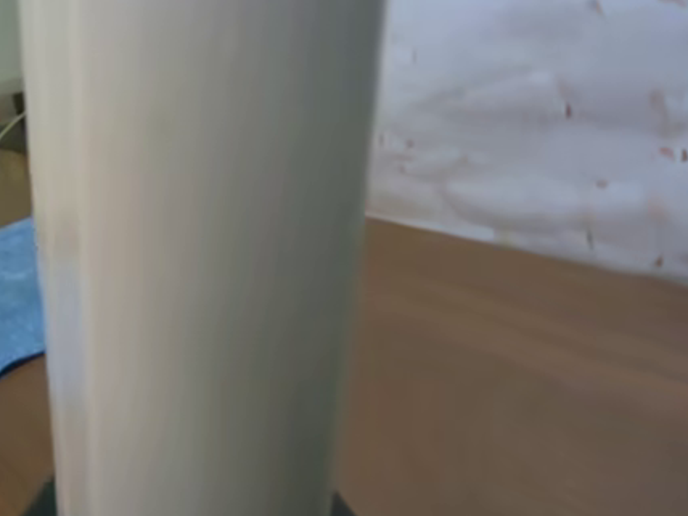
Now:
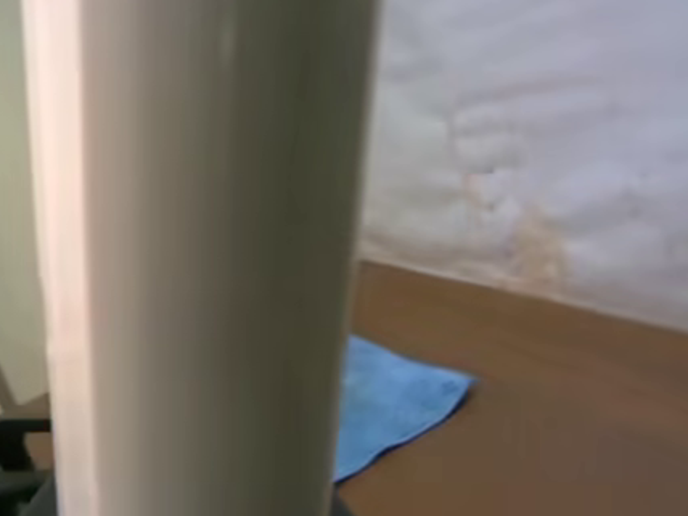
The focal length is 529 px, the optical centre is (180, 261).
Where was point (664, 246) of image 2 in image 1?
[371, 135]
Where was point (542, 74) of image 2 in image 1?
out of view
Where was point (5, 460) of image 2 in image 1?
out of view
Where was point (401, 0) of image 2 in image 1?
out of view
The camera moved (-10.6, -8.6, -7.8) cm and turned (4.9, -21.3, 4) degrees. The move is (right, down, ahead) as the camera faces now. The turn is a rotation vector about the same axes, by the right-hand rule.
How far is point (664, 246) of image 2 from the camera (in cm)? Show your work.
In image 1: (371, 135)
Lens distortion: small
With the camera's turn undone = (371, 135) rotated by (-4.9, 21.3, -4) degrees = (624, 134)
Shift in y = 134 − 246 = -112 px
Pixels from centre = 134 − 261 = -127 px
Depth = (focal length × move down − pixels from centre × move ahead) ÷ shift = (529 × (-8.6) − (-127) × (-7.8)) ÷ (-112) = (-4549.4 − 990.6) ÷ (-112) = -5540 ÷ (-112) = 49.5 cm
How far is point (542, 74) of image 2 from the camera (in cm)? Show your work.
In image 1: out of view, so can't triangulate
Depth by eye ≈ 53.6 cm
